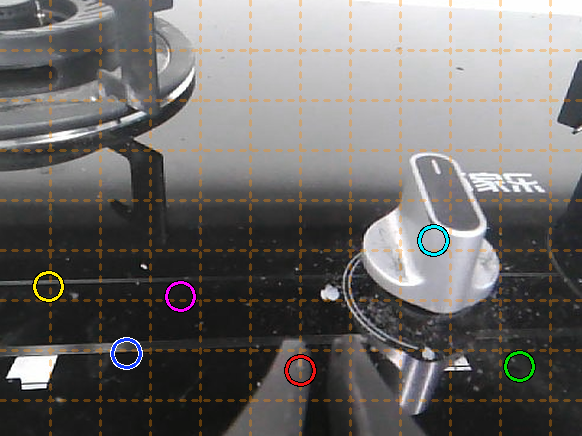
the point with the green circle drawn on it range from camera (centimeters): 16.7
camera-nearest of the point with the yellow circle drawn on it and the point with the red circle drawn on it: point with the red circle drawn on it
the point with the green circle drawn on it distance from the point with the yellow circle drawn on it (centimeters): 14.2
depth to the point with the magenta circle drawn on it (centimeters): 18.5
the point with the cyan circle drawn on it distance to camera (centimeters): 15.6
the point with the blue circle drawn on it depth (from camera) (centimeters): 16.5
